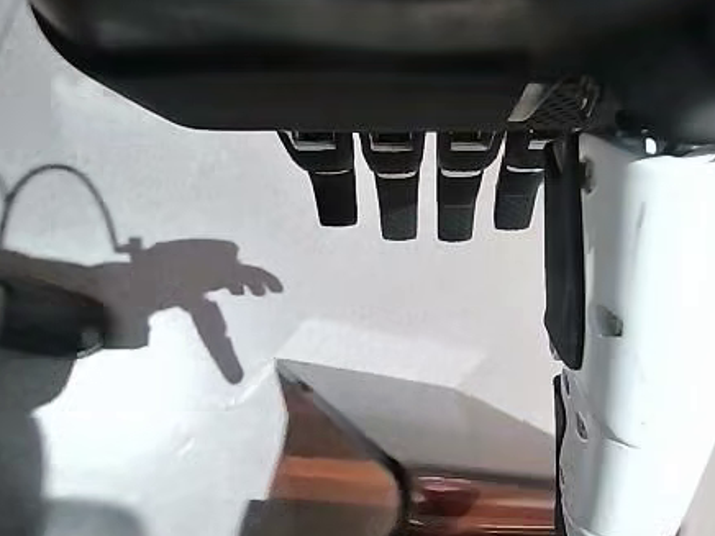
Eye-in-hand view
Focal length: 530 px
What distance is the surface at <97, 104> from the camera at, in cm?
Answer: It's roughly 50.9 cm from the lens.
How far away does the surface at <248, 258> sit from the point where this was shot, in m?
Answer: Maybe 0.550 m.
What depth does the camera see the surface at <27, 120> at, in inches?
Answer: Approximately 19.2 in.
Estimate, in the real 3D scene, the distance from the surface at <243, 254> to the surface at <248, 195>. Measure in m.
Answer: It comes to 0.060 m.
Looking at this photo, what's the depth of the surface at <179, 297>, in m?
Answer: The surface at <179, 297> sits about 0.523 m away.
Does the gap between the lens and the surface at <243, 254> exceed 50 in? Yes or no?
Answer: no
